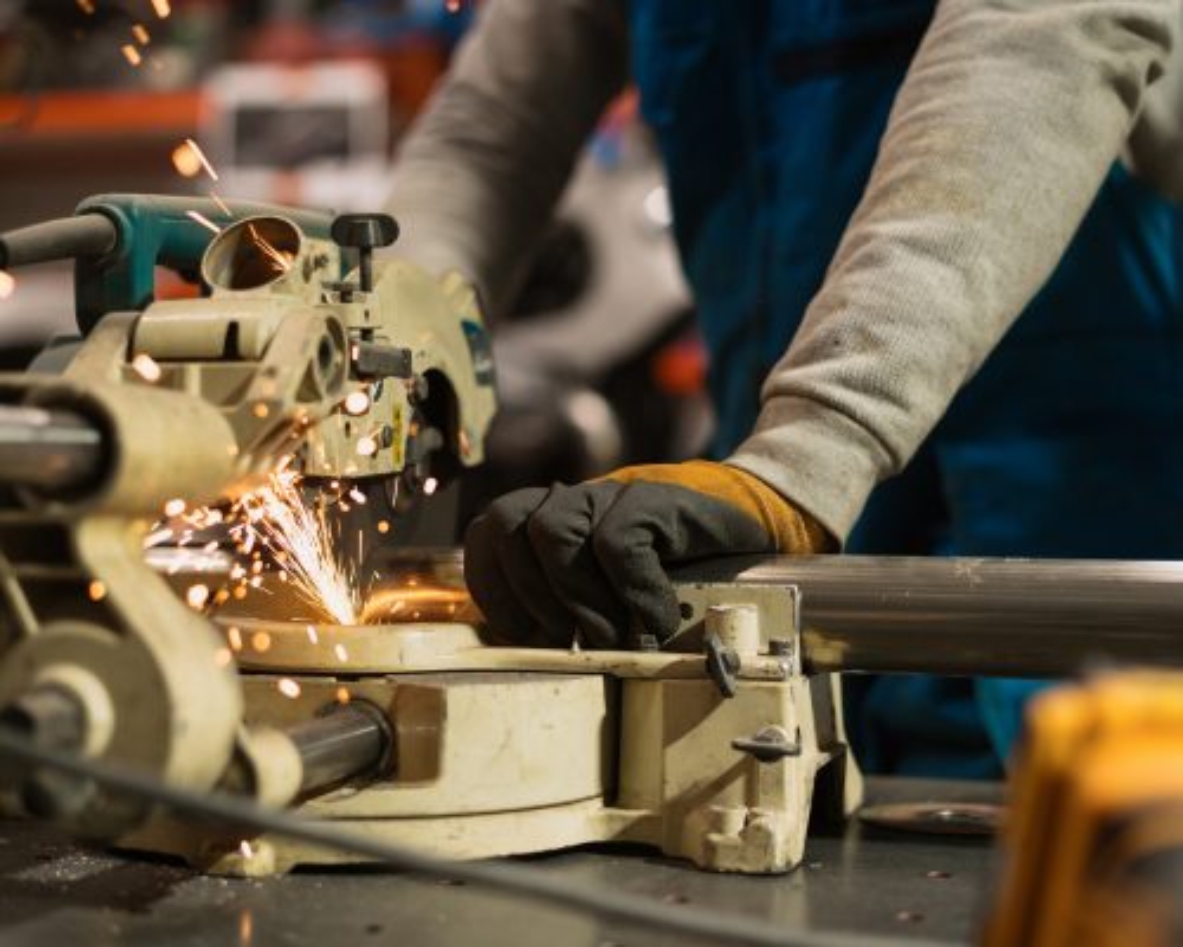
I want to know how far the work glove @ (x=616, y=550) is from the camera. 1.23 m
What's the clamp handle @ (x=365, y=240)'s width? 0.03 m
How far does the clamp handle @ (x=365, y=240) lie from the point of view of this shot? 1.28 m
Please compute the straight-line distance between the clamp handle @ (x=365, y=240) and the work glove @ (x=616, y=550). 0.20 m
